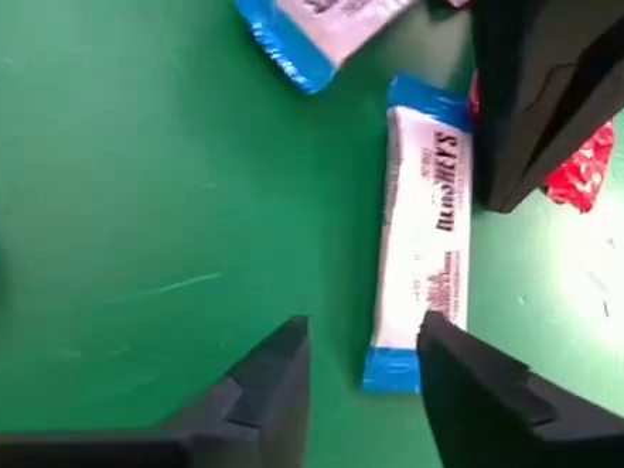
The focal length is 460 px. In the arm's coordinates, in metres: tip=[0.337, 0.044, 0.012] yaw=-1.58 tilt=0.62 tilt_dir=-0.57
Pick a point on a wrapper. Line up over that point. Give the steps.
Wrapper: at (423, 266)
Spot straight below the gripper: (341, 334)
Error right in the image ≈ 0.023 m
Error up in the image ≈ 0.019 m
Image right, in the arm's axes = (cos(yaw), sin(yaw)) = (cos(-1.58), sin(-1.58)) = (-0.009, -1.000)
Image up, in the arm's axes = (-sin(yaw), cos(yaw)) = (1.000, -0.009)
Move = error right × image right + error up × image up = 0.023 × (-0.009, -1.000) + 0.019 × (1.000, -0.009) = (0.019, -0.023) m
Goal = tip + move = (0.337, 0.044) + (0.019, -0.023) = (0.356, 0.021) m
Distance to move = √(0.019² + (-0.023)²) = 0.030 m
Lined up already (within 0.02 m)? 0.030 ≥ 0.02, so no
